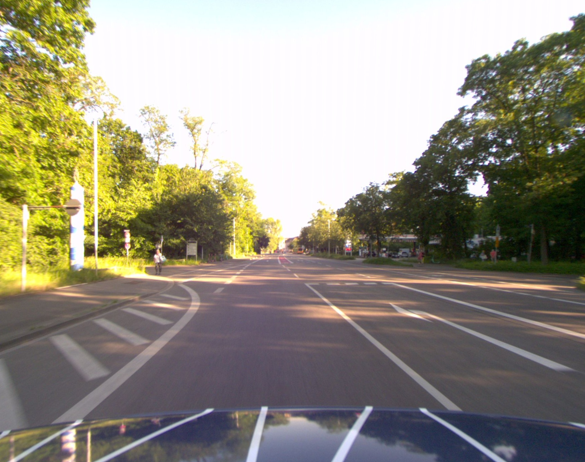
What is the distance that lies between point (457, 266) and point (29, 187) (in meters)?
35.0

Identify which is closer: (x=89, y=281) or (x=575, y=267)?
(x=89, y=281)

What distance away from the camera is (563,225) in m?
33.6

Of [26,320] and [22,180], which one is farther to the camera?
[22,180]

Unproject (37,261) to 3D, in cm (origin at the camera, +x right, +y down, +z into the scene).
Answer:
(-1349, 156, 1506)

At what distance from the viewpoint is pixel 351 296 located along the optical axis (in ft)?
35.9

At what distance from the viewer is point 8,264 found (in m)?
11.5

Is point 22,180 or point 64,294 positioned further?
point 22,180

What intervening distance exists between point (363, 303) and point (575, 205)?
31503mm

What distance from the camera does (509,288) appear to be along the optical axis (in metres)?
14.8

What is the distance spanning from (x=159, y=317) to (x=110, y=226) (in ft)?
106

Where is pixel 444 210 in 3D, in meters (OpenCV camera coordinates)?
(15.94, -2.08, 34.94)

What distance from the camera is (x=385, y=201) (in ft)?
123

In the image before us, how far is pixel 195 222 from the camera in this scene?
3458 centimetres

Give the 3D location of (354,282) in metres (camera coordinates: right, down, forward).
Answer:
(3.07, 2.62, 15.91)

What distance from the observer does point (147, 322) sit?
23.5ft

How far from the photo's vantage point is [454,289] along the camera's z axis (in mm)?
13770

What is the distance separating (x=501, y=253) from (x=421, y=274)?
23009mm

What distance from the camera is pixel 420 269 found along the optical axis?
28.9 m

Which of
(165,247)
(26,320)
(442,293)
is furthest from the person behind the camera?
(165,247)

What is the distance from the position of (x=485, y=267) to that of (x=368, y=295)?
2328 cm

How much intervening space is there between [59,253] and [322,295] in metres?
16.6

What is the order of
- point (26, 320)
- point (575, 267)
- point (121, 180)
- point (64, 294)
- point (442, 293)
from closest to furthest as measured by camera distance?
1. point (26, 320)
2. point (64, 294)
3. point (442, 293)
4. point (575, 267)
5. point (121, 180)
